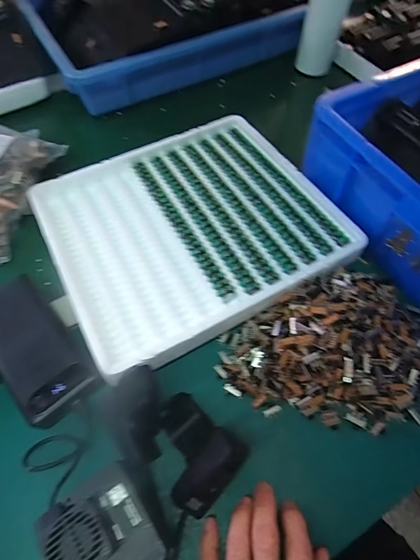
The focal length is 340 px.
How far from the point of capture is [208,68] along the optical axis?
1.907 feet

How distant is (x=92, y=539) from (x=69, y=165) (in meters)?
0.485

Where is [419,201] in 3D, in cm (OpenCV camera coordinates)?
(19.0, -7.1, 30.7)

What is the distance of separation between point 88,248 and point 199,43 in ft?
1.324

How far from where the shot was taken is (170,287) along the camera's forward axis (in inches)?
14.76

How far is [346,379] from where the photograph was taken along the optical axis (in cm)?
32.0

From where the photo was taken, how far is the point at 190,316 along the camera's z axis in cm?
35.3

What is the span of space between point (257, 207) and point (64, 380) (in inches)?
11.41

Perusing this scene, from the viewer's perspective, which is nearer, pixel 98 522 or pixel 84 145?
pixel 98 522

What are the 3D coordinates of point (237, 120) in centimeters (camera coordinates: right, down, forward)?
(4.2, -24.3, 51.6)

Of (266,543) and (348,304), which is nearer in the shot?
(266,543)

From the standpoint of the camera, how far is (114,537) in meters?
0.243

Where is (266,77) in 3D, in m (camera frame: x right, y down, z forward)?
(0.105, -0.376, 0.633)

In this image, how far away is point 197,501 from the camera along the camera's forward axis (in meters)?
0.271

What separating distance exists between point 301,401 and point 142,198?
30.7 centimetres

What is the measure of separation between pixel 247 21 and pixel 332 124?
13.57 inches

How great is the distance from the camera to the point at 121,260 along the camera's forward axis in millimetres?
395

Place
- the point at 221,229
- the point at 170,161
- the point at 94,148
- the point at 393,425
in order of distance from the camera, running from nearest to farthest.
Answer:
the point at 393,425
the point at 221,229
the point at 170,161
the point at 94,148

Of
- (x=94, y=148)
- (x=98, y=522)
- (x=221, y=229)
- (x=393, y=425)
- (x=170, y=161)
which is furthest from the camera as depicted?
(x=94, y=148)

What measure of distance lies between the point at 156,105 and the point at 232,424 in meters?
0.534

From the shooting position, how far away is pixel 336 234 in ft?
1.326

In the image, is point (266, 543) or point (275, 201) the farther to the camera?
point (275, 201)

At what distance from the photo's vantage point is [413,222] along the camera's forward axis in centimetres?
32.2
